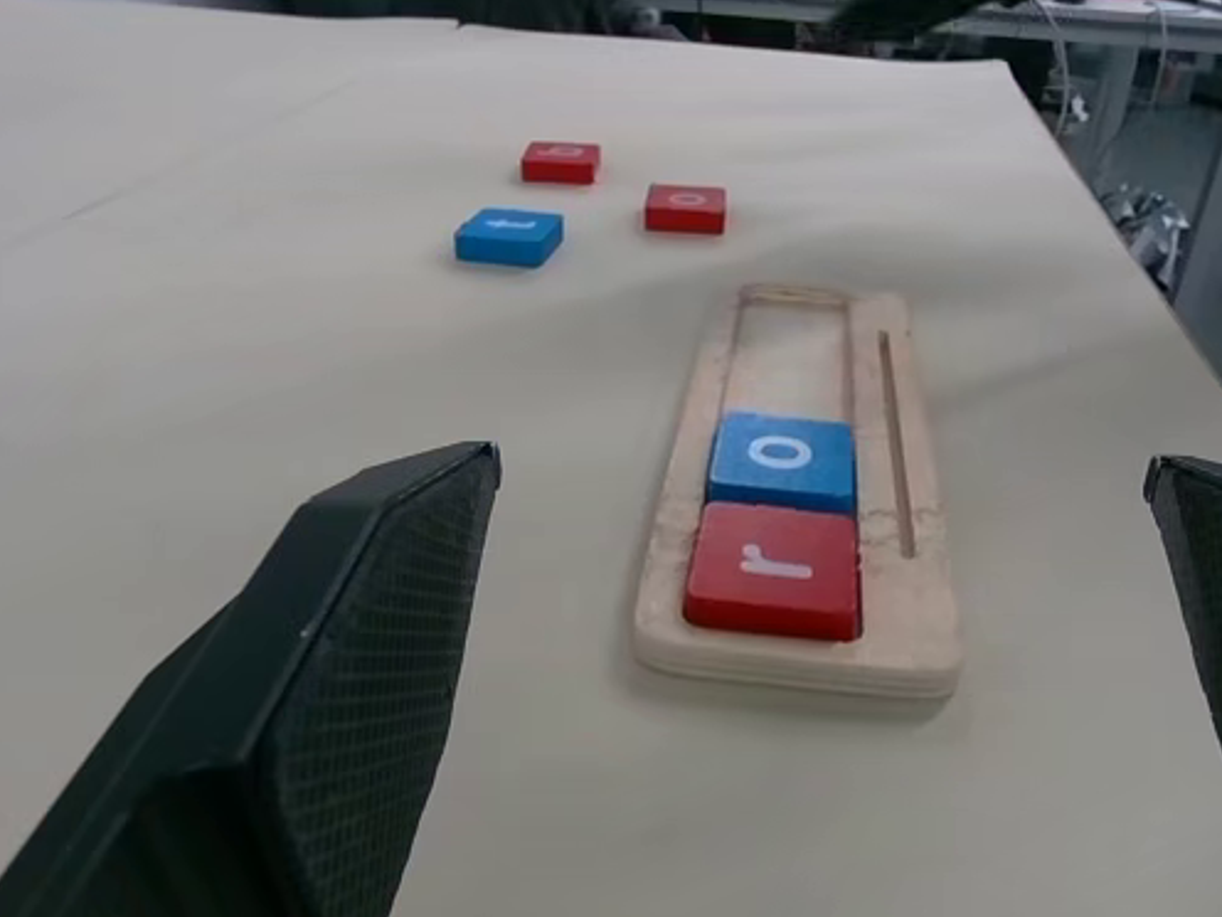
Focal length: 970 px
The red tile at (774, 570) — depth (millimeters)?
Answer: The camera is 171 mm from the red tile at (774, 570).
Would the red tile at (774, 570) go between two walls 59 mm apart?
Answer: yep
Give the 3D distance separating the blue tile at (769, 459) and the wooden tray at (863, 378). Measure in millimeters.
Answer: Roughly 53 mm in a straight line.
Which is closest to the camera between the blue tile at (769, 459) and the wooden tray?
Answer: The blue tile is in front.
